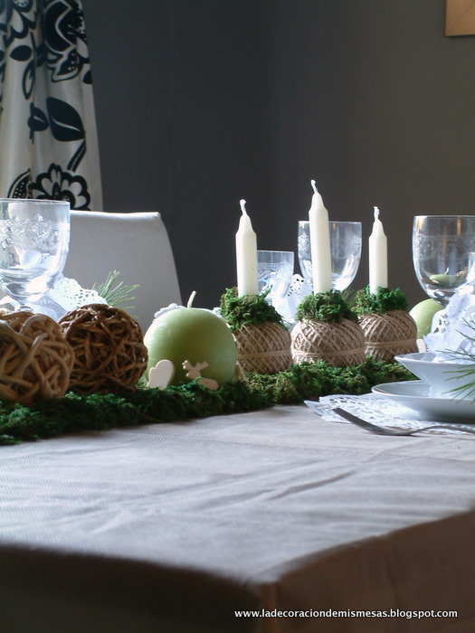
Does a 0.23 meters opening suffice to grasp the green apple candle at (192, 344) across its width? True or false?
True
How wide should I open the fingers to get around the crystal wine glass at (337, 250)?
~0.08 meters
Can you tell me which is farther away, the twine-wrapped ball at (104, 349) or the crystal wine glass at (337, 250)?
The crystal wine glass
How much is the distance from the white taper candle at (319, 243) to the white lace doily at (375, 411)?
~0.29 meters
